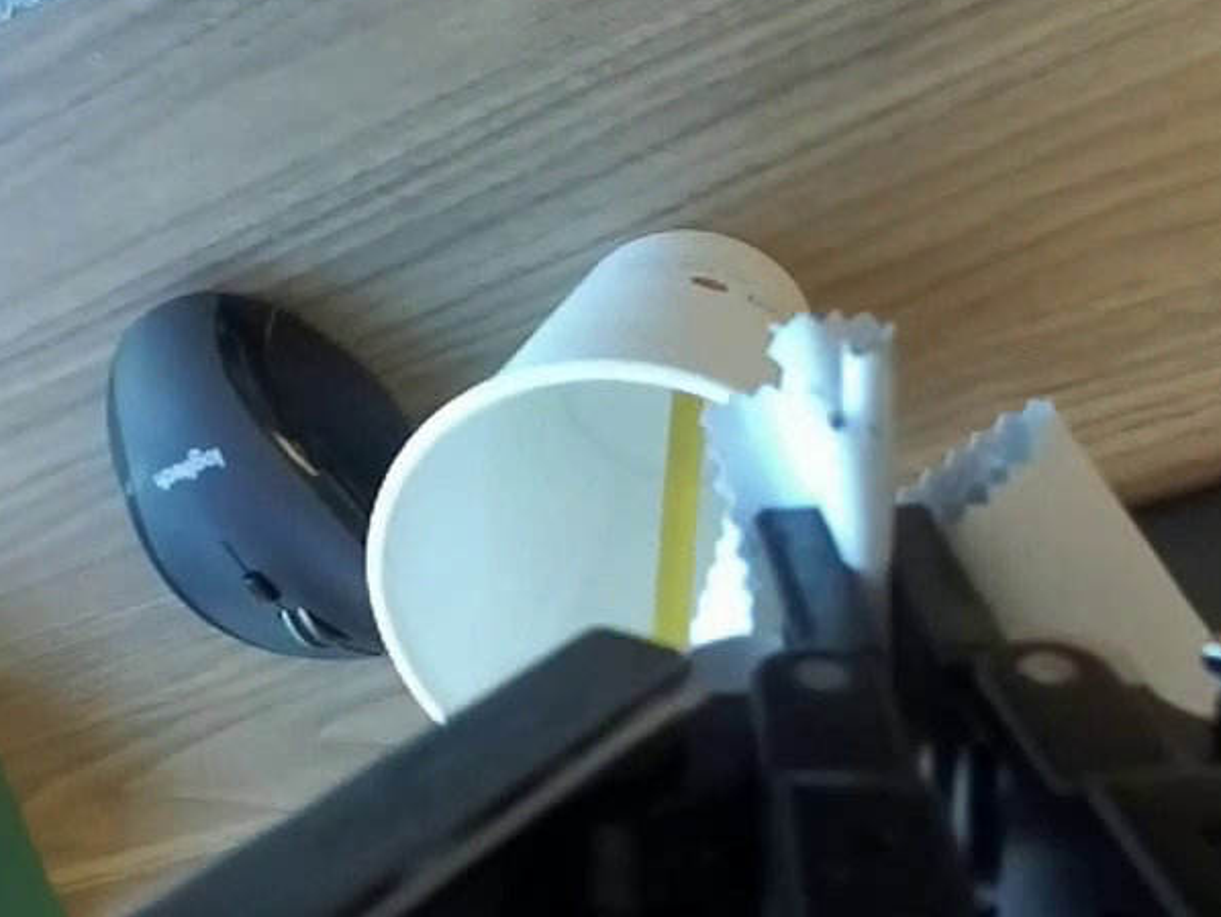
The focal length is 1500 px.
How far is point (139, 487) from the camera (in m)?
0.35
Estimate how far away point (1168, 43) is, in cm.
29.9
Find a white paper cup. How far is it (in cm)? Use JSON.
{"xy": [511, 564], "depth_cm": 28.7}
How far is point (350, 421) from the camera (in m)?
0.35
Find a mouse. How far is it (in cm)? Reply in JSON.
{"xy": [258, 425], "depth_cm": 33.9}
